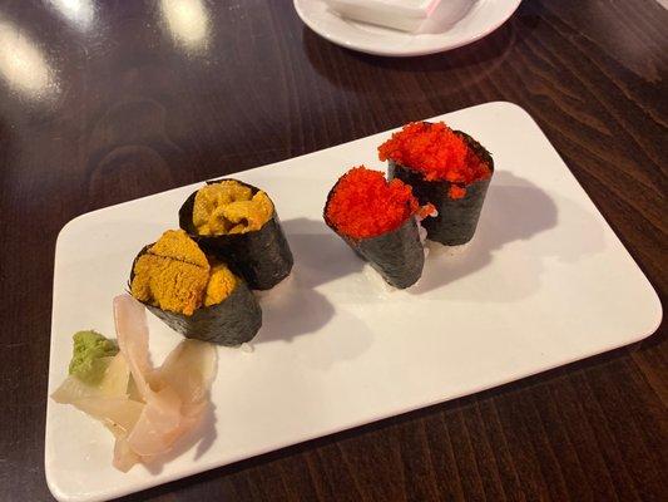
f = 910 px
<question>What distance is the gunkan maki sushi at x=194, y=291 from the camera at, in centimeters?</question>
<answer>30.9 cm</answer>
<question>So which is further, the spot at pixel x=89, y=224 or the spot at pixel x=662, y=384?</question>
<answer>the spot at pixel x=89, y=224</answer>
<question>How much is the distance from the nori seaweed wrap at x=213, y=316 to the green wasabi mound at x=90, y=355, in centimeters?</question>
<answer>5.3 cm</answer>
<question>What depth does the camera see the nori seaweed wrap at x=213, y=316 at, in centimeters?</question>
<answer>31.9 cm</answer>
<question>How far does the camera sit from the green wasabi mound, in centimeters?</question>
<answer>33.6 cm</answer>
